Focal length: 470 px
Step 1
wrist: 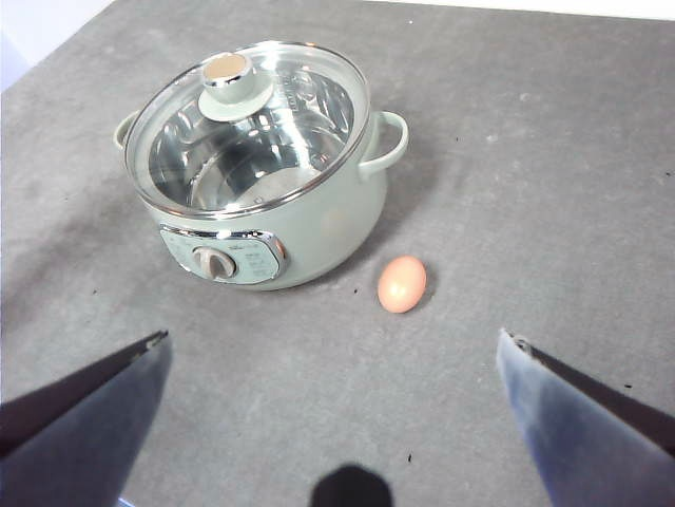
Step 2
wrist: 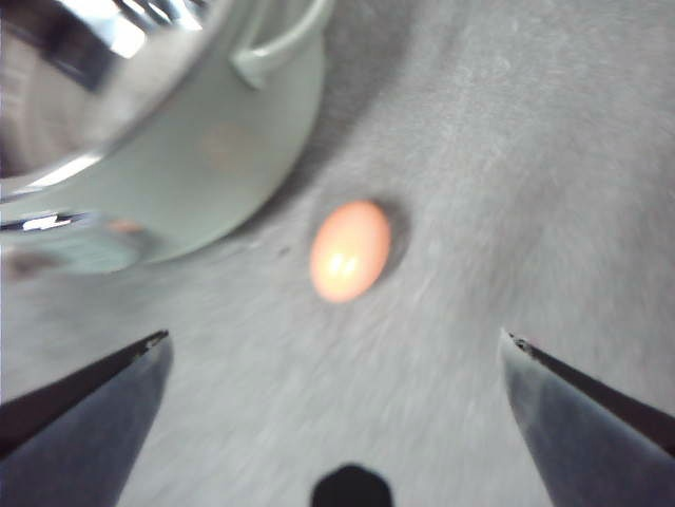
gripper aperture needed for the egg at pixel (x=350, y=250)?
43 millimeters

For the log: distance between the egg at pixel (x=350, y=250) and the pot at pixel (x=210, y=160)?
87 millimeters

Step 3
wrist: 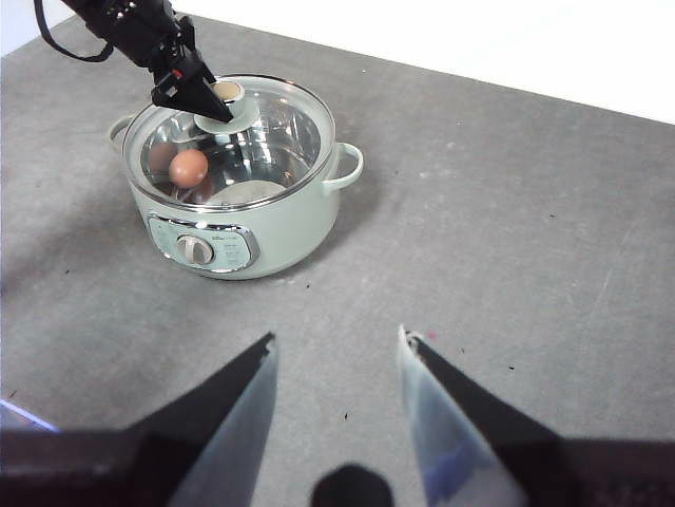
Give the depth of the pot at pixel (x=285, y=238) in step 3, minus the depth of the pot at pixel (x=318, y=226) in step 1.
103 millimeters

